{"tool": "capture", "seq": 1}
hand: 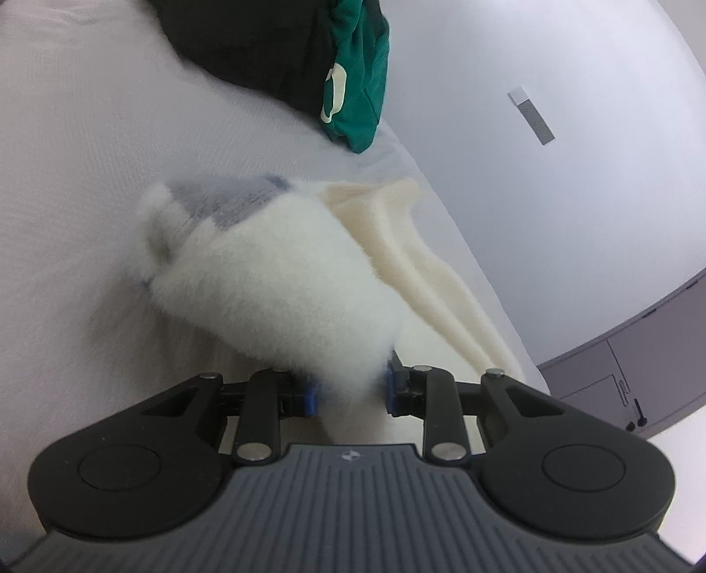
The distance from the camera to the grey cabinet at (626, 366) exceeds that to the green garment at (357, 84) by 92 centimetres.
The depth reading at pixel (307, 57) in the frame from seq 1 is 38 centimetres.
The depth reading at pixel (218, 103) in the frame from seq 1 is 33 centimetres.
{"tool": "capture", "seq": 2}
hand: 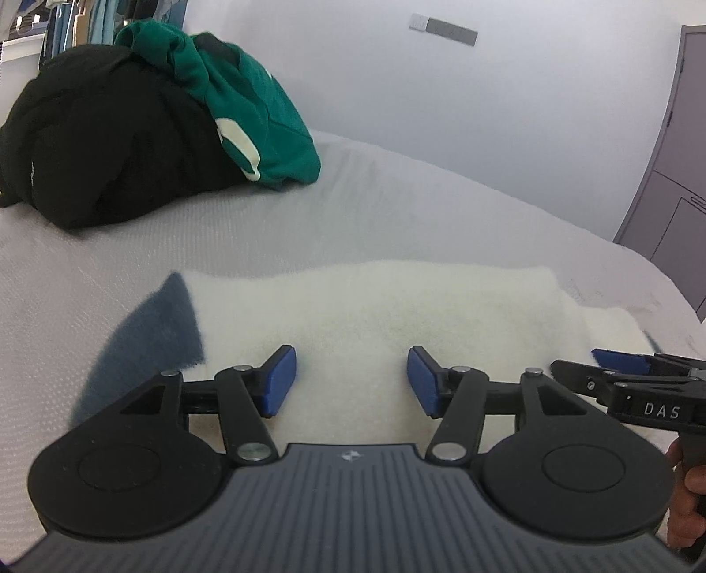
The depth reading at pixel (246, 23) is 134 centimetres.
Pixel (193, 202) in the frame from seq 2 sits 37 centimetres from the camera.
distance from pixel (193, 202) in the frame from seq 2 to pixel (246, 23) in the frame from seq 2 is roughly 172 centimetres
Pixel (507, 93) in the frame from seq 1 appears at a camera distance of 142 centimetres.
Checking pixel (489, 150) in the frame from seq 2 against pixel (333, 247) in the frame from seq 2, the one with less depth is pixel (333, 247) in the frame from seq 2.
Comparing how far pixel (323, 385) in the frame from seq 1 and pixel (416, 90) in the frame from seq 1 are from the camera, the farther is pixel (416, 90) in the frame from seq 1.
